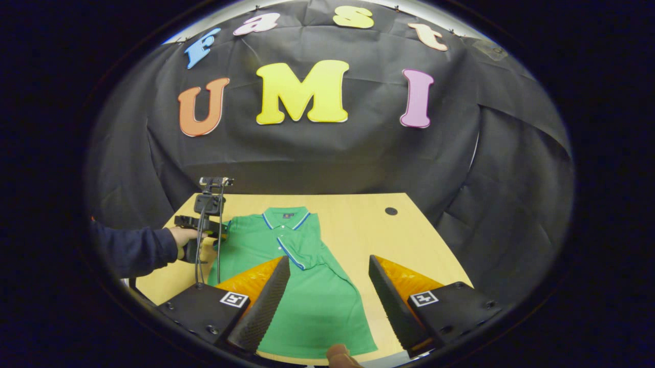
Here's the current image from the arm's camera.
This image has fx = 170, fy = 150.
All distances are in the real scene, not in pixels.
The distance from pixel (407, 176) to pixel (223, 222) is 84 centimeters.
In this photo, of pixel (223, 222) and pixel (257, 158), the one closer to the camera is pixel (223, 222).
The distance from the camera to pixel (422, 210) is 82 centimeters.
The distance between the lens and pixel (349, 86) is 51 centimeters.
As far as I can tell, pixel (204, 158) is 59 centimeters from the camera.
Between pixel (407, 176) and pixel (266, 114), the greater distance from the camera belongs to pixel (407, 176).
